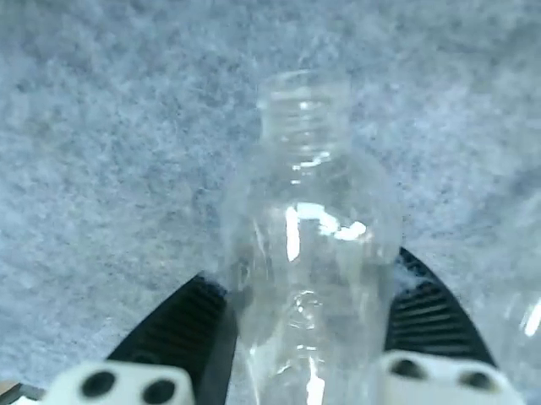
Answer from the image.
point column 465, row 164 z-depth (mm):
98
point column 20, row 100 camera distance (mm):
106
lens-to-point column 102, row 38 distance (mm):
94
farther object (point column 167, row 312 | point column 117, row 328):
point column 117, row 328
point column 215, row 180 distance to camera (mm):
111
point column 446, row 248 depth (mm):
112
